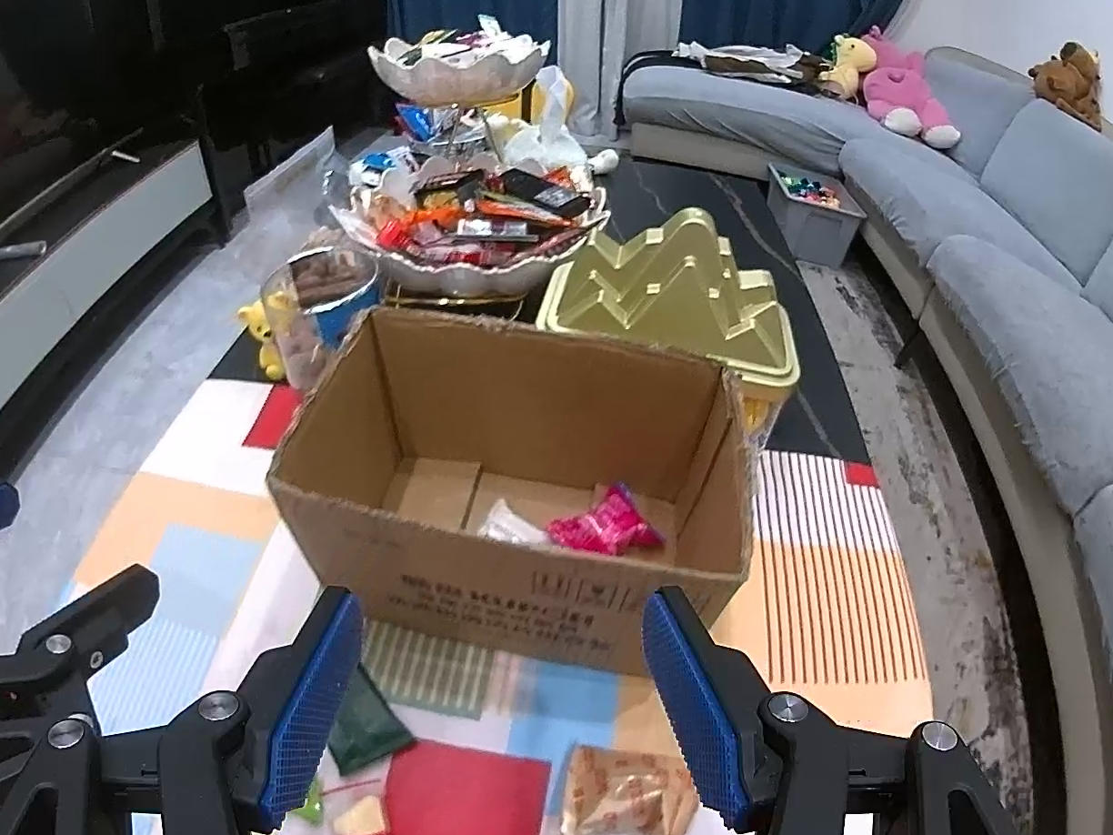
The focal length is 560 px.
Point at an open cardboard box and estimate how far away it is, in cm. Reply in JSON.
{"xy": [496, 583], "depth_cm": 26.8}
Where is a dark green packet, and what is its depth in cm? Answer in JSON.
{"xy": [364, 715], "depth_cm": 31.5}
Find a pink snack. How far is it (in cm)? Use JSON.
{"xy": [605, 524], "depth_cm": 36.6}
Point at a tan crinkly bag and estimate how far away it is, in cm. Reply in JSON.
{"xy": [623, 797], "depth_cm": 25.7}
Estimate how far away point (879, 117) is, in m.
1.509
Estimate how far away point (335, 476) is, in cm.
33.8
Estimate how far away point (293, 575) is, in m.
0.393
